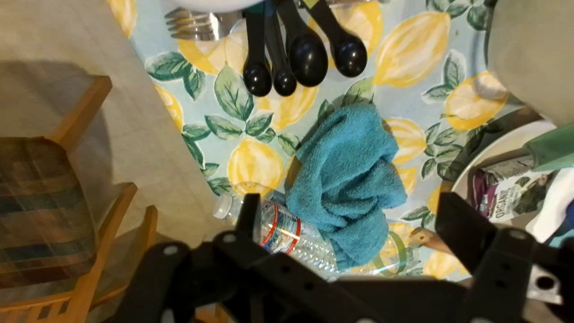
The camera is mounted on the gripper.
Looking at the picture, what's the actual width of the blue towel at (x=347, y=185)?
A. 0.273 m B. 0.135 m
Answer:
B
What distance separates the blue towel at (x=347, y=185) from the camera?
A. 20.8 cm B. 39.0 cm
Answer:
B
